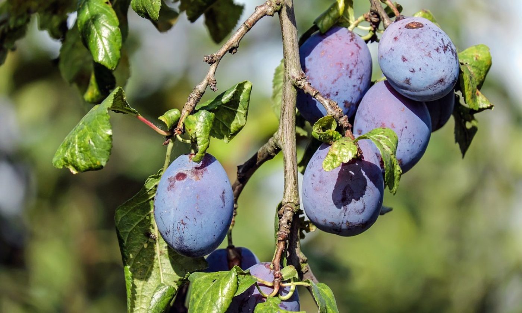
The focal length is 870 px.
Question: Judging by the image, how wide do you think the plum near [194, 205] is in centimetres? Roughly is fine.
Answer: Roughly 4 cm.

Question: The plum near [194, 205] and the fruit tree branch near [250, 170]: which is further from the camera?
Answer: I'd go with the fruit tree branch.

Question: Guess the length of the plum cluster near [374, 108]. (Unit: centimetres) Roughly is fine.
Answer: About 12 cm.

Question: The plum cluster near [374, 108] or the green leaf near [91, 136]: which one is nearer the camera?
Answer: I'd say the green leaf.

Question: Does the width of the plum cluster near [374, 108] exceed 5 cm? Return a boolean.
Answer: true

